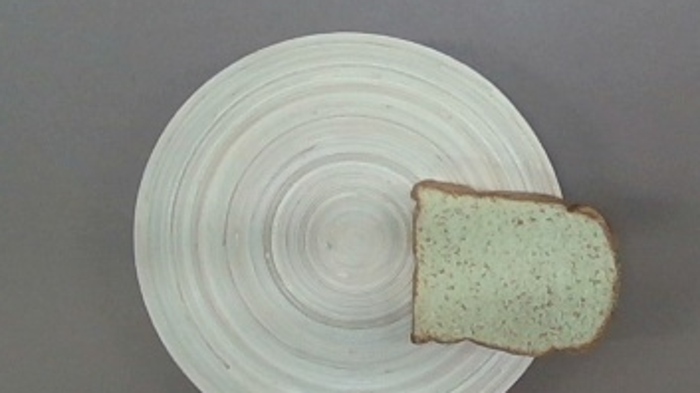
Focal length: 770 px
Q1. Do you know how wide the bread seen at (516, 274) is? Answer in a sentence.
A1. The bread seen at (516, 274) is approximately 137 mm in width.

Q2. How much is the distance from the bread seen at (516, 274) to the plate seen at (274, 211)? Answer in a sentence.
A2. The straight-line distance between the bread seen at (516, 274) and the plate seen at (274, 211) is 177 mm.

